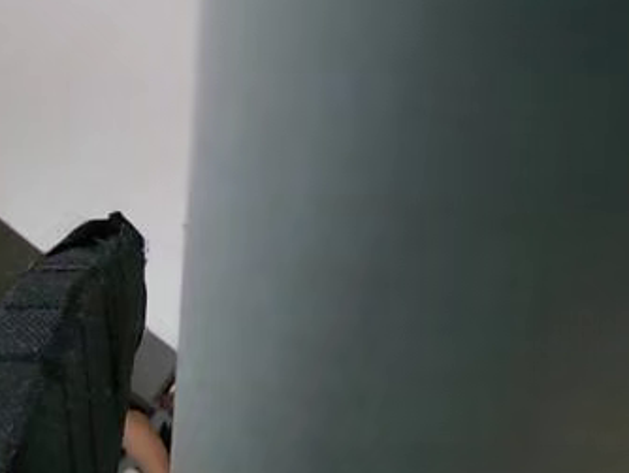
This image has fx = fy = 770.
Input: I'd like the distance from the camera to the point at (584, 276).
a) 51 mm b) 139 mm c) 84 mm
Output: a
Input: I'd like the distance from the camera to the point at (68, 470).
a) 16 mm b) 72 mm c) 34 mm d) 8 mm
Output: b
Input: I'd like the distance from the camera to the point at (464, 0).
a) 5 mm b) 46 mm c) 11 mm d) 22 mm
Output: b
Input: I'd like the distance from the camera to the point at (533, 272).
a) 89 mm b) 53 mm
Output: b
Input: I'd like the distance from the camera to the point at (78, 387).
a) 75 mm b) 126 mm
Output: a
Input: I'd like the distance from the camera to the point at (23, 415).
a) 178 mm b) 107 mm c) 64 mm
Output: c
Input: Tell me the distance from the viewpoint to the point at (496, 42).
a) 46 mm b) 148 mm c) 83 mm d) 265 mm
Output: a
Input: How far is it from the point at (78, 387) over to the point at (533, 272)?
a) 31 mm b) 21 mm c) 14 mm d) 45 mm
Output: d
